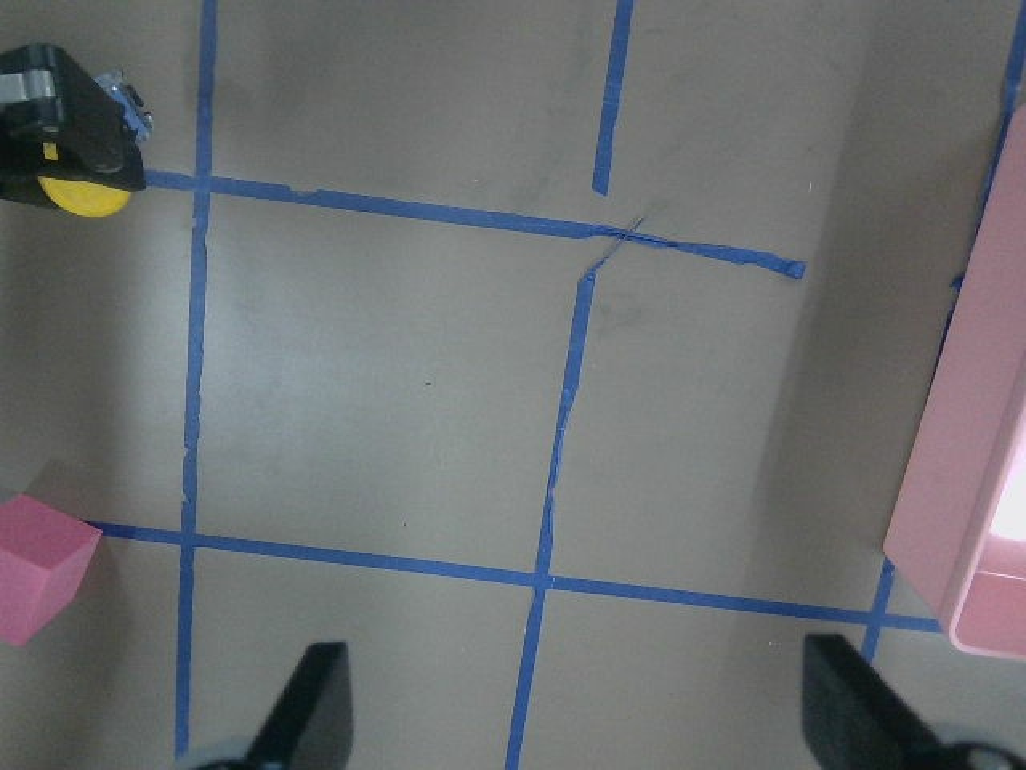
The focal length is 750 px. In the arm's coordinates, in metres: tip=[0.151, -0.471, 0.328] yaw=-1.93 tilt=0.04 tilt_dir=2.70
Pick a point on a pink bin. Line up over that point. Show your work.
Pink bin: at (956, 538)
Where the gripper would land: (537, 396)
Error right in the picture ≈ 0.236 m
Error up in the picture ≈ -0.076 m
Picture right, in the arm's axes = (cos(yaw), sin(yaw)) = (cos(-1.93), sin(-1.93)) = (-0.352, -0.936)
Picture up, in the arm's axes = (-sin(yaw), cos(yaw)) = (0.936, -0.352)
Move = error right · picture right + error up · picture up = 0.236 · (-0.352, -0.936) + (-0.076) · (0.936, -0.352) = (-0.154, -0.194) m
Target = tip + move = (0.151, -0.471) + (-0.154, -0.194) = (-0.003, -0.665) m
Distance to move = √((-0.154)² + (-0.194)²) = 0.248 m
Lined up before the move (within 0.02 m)? 0.248 ≥ 0.02, so no
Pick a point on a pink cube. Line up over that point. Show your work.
Pink cube: at (48, 546)
Where the gripper would land: (537, 396)
Error right in the picture ≈ -0.317 m
Error up in the picture ≈ -0.085 m
Picture right, in the arm's axes = (cos(yaw), sin(yaw)) = (cos(-1.93), sin(-1.93)) = (-0.352, -0.936)
Picture up, in the arm's axes = (-sin(yaw), cos(yaw)) = (0.936, -0.352)
Move = error right · picture right + error up · picture up = -0.317 · (-0.352, -0.936) + (-0.085) · (0.936, -0.352) = (0.032, 0.327) m
Target = tip + move = (0.151, -0.471) + (0.032, 0.327) = (0.183, -0.144) m
Distance to move = √(0.032² + 0.327²) = 0.329 m
Lined up before the move (within 0.02 m)? 0.329 ≥ 0.02, so no
